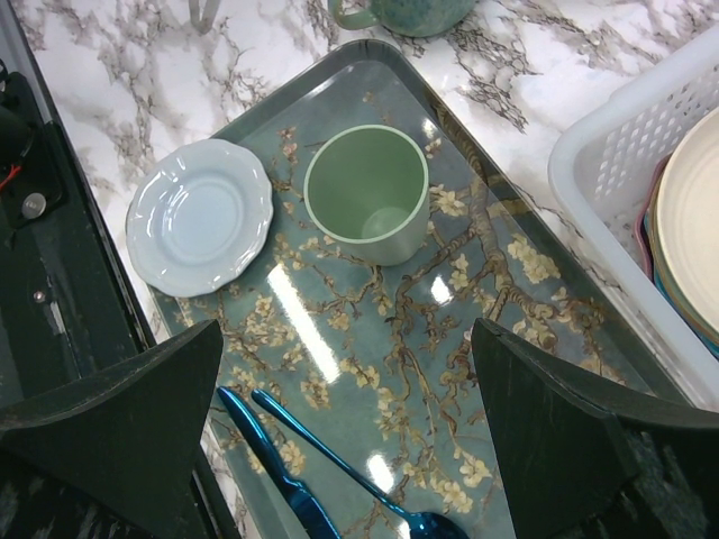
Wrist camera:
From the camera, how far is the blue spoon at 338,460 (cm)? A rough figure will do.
34 cm
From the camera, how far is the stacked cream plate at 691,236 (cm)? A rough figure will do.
28 cm
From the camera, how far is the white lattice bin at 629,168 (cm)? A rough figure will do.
31 cm
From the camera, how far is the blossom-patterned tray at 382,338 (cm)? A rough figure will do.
35 cm
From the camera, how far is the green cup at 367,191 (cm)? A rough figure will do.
34 cm
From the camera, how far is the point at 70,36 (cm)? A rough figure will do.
52 cm
